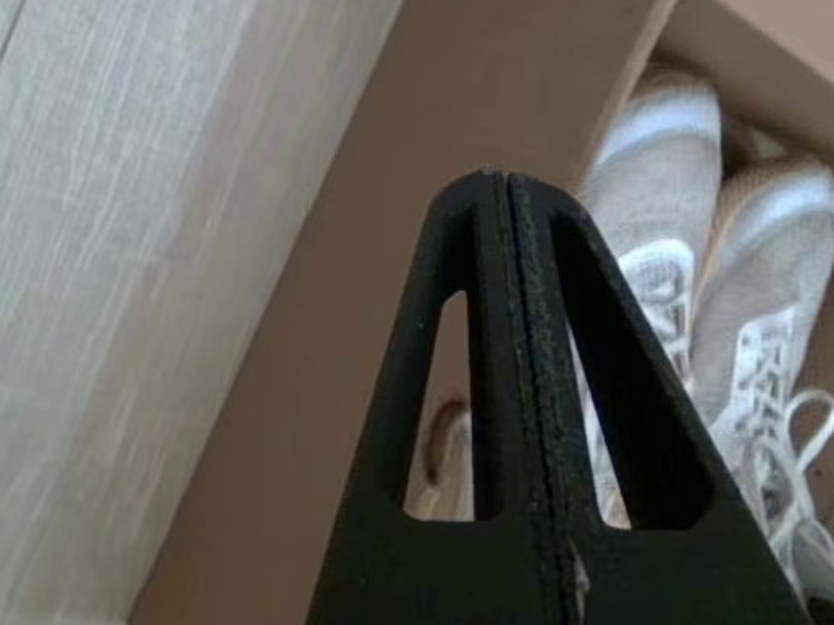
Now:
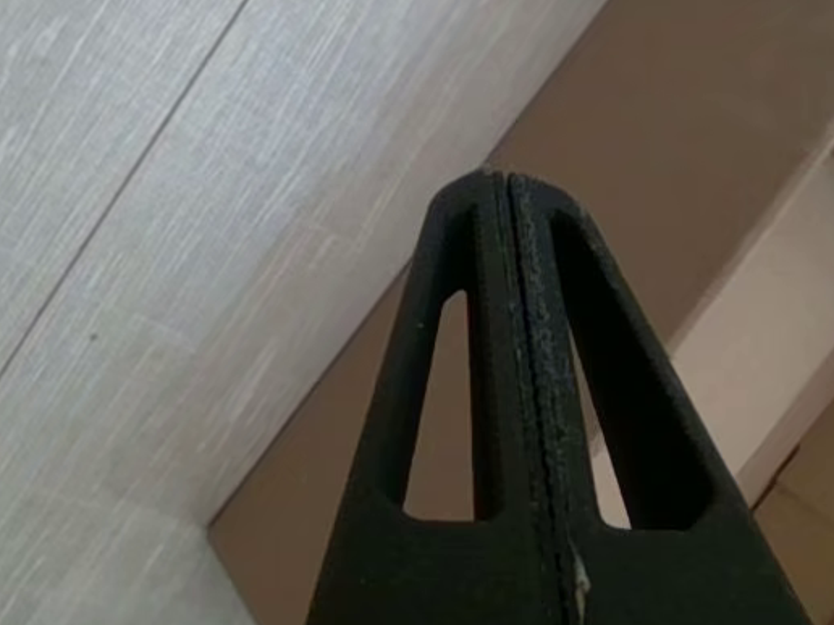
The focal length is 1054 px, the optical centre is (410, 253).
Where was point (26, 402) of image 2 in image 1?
out of view
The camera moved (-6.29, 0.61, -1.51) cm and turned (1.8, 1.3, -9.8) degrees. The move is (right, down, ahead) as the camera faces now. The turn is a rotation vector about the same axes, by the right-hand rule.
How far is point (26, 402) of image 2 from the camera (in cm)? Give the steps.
In image 1: out of view, so can't triangulate
Estimated depth ≈ 34.4 cm
